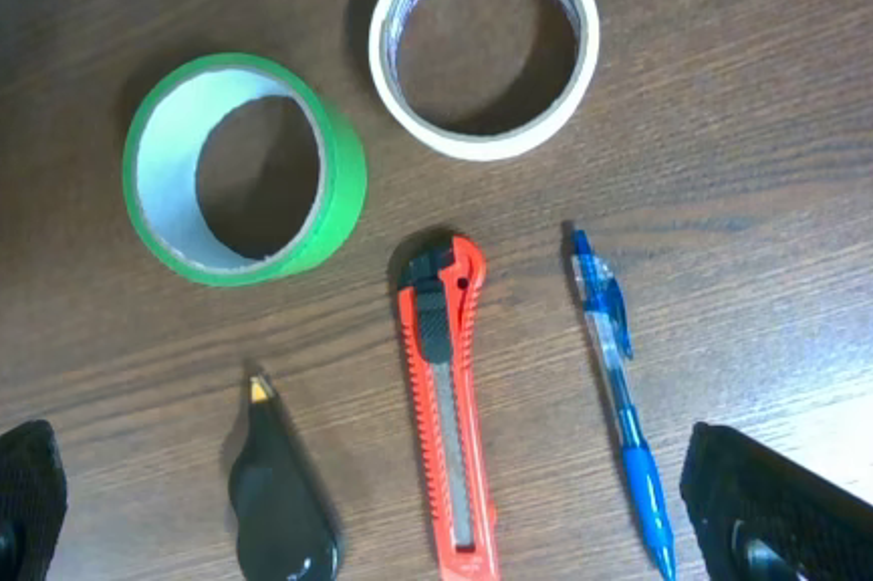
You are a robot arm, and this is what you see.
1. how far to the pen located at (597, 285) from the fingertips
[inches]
Around 7.5 in to the pen located at (597, 285).
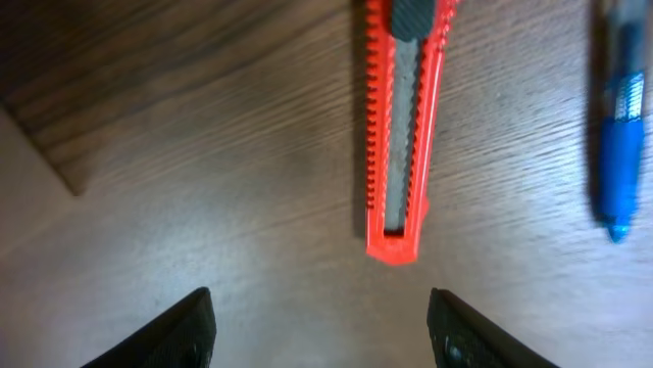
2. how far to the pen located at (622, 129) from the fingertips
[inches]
Around 4.6 in to the pen located at (622, 129).
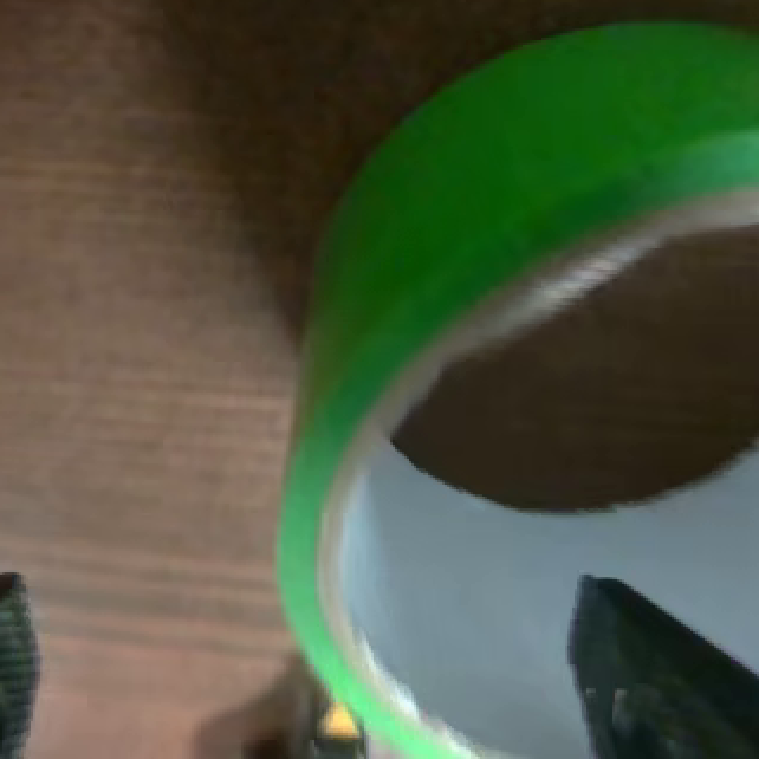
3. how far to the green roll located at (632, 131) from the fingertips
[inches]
Around 2.6 in to the green roll located at (632, 131).
